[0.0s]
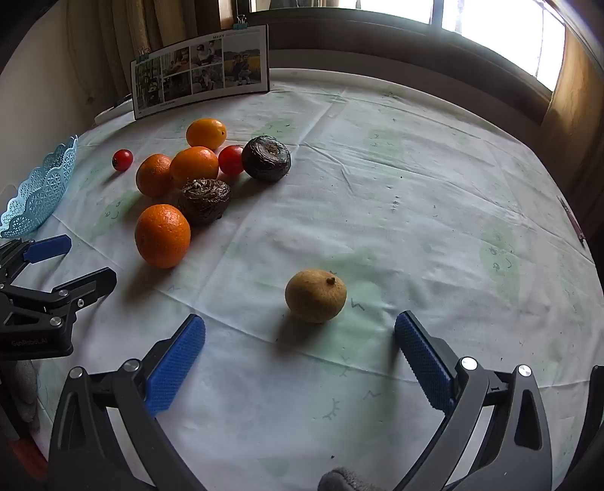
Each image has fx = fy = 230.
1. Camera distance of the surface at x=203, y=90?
32.8 centimeters, roughly.
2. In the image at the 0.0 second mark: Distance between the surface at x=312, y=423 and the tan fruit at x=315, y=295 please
It's about 6.1 centimeters.
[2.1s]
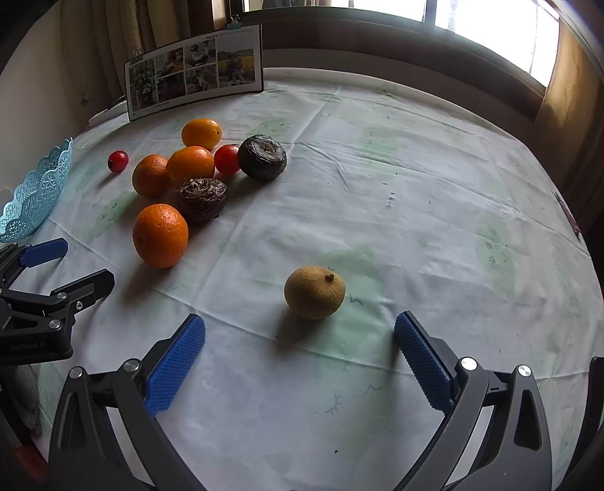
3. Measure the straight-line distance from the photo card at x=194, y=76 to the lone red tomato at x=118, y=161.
Around 24.0 centimeters.
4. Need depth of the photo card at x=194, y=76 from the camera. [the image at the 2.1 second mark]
Looks like 30.6 centimeters.
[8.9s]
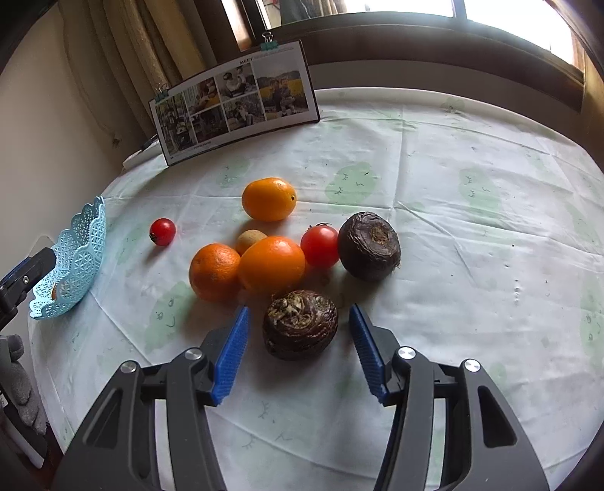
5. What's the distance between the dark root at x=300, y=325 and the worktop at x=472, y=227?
Approximately 14.2 centimeters.
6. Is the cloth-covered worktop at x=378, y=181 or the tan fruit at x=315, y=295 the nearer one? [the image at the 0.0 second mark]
The tan fruit is in front.
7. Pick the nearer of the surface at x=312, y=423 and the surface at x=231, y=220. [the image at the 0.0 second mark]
The surface at x=312, y=423 is nearer the lens.
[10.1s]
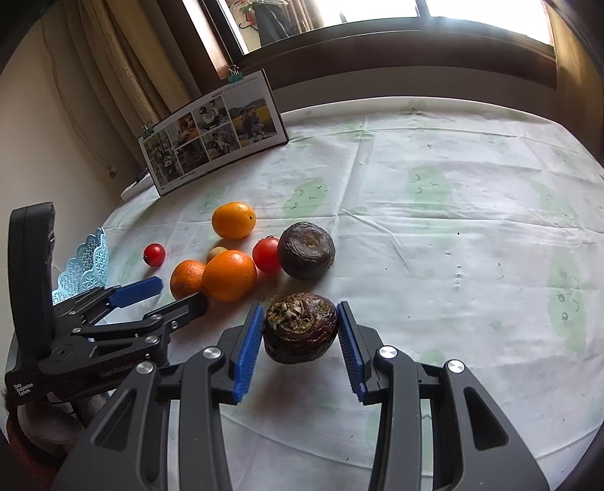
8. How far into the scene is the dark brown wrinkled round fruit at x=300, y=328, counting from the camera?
Looks like 10.4 centimeters.
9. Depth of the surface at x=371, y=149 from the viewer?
Roughly 25.8 centimeters from the viewpoint.
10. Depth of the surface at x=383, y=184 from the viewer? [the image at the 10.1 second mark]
Estimated at 20.7 centimeters.
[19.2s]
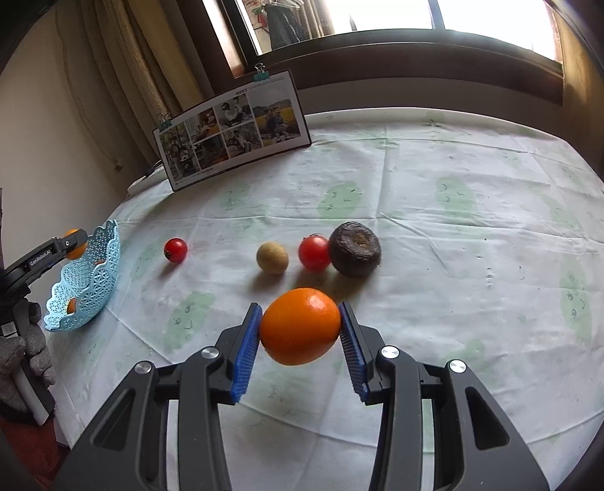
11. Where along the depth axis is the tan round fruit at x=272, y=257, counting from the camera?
18.1 centimeters, roughly.
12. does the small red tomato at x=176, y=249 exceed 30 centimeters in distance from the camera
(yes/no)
no
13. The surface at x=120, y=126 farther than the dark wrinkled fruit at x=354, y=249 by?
Roughly 51.6 centimeters.
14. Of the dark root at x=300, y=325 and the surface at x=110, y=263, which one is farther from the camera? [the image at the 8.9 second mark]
The more distant is the surface at x=110, y=263.
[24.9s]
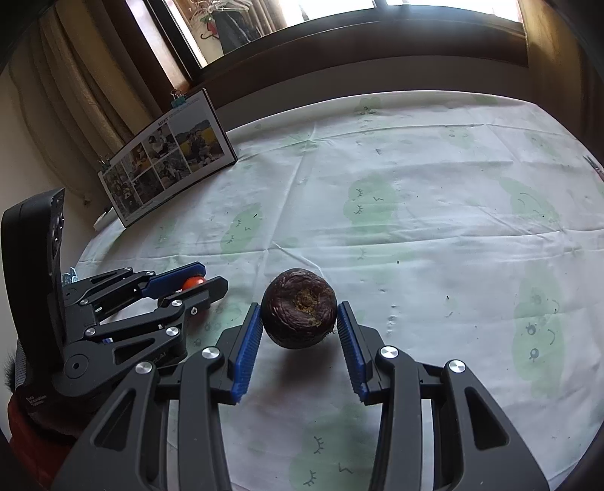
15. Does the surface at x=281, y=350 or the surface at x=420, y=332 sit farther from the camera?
I'd go with the surface at x=281, y=350.
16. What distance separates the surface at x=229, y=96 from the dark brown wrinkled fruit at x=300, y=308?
Roughly 75.6 centimeters.
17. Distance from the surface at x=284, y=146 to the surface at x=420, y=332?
Around 29.4 centimeters.
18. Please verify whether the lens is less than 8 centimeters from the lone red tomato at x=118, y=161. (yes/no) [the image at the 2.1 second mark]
no
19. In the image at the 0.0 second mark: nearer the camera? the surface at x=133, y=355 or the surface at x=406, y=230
The nearer one is the surface at x=133, y=355.
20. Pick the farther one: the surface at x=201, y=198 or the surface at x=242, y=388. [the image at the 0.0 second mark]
The surface at x=201, y=198 is deeper.
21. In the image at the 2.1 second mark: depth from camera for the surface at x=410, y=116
Looks like 28.0 centimeters.
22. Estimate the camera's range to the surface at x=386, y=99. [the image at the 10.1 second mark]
32.5 centimeters.
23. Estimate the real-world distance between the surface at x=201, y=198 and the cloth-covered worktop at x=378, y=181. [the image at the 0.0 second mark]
Around 13.6 centimeters, point to point.
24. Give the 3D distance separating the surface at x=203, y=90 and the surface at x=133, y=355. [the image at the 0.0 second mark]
Just about 43.0 centimeters.
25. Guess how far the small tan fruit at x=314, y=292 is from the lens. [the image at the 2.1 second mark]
It's roughly 10.0 centimeters from the lens.
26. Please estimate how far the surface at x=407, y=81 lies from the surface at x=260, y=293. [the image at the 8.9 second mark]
Looks like 67.9 centimeters.
